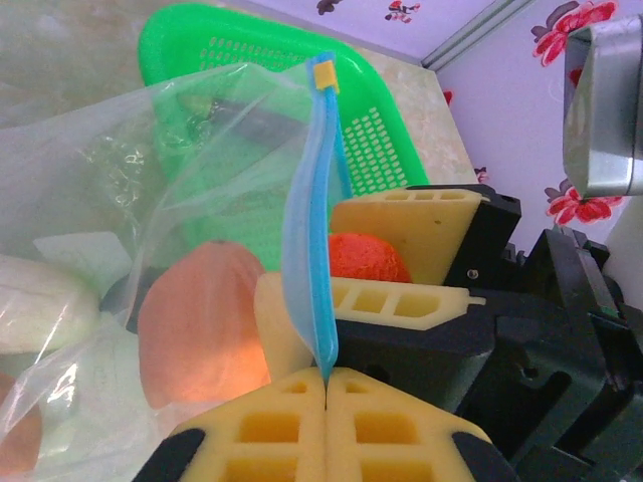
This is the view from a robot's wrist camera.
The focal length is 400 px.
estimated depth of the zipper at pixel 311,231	9.4 centimetres
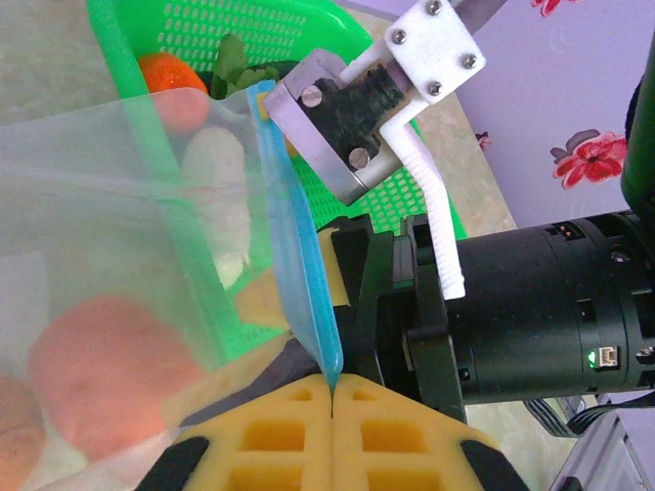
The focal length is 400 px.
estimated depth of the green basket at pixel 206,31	32.8 centimetres
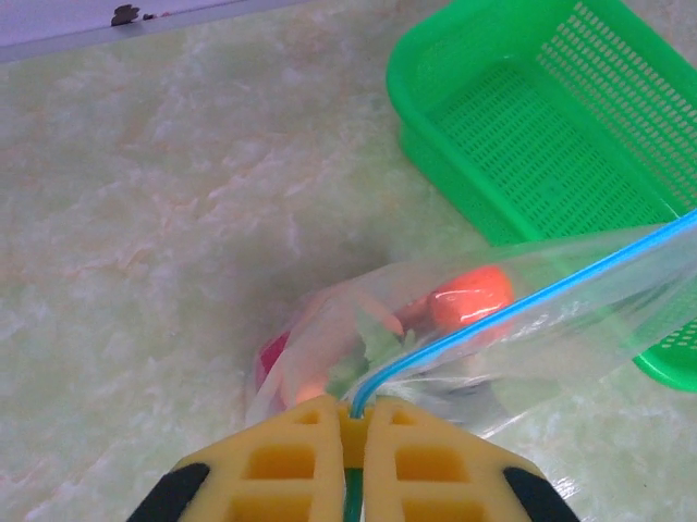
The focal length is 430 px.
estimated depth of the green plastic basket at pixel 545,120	47.5 centimetres
